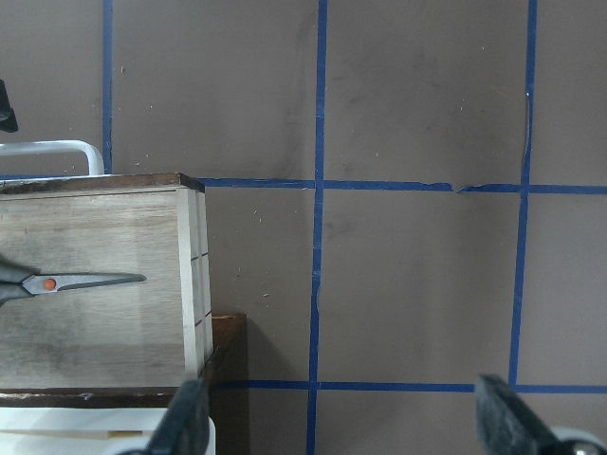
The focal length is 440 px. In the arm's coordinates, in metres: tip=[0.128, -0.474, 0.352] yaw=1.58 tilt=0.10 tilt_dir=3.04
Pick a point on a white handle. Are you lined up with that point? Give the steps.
White handle: pixel (15, 149)
Going straight down, the gripper lands at: (315, 276)
Offset right in the image ≈ -0.246 m
Offset up in the image ≈ 0.127 m
Image right, in the arm's axes = (cos(yaw), sin(yaw)) = (cos(1.58), sin(1.58)) = (-0.009, 1.000)
Image up, in the arm's axes = (-sin(yaw), cos(yaw)) = (-1.000, -0.009)
Move = offset right × image right + offset up × image up = -0.246 × (-0.009, 1.000) + 0.127 × (-1.000, -0.009) = (-0.125, -0.247) m
Goal = tip + move = (0.128, -0.474) + (-0.125, -0.247) = (0.003, -0.721) m
Distance to move = √((-0.125)² + (-0.247)²) = 0.277 m
Lined up (within 0.02 m)? 0.277 ≥ 0.02, so no
